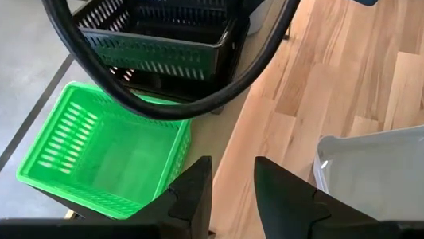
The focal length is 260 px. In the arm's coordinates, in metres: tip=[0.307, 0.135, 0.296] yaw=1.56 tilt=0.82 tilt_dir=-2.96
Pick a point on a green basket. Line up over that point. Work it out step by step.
Green basket: at (105, 151)
Spot straight below the gripper: (264, 226)
Error right in the picture ≈ -0.181 m
Error up in the picture ≈ 0.077 m
Picture right, in the arm's axes = (cos(yaw), sin(yaw)) = (cos(1.56), sin(1.56)) = (0.011, 1.000)
Picture up, in the arm's axes = (-sin(yaw), cos(yaw)) = (-1.000, 0.011)
Move = error right * picture right + error up * picture up = -0.181 * (0.011, 1.000) + 0.077 * (-1.000, 0.011) = (-0.079, -0.180) m
Target = tip + move = (0.307, 0.135) + (-0.079, -0.180) = (0.228, -0.045) m
Length of the move = sqrt((-0.079)^2 + (-0.180)^2) = 0.197 m
Lined up already (within 0.02 m)? 0.197 >= 0.02, so no
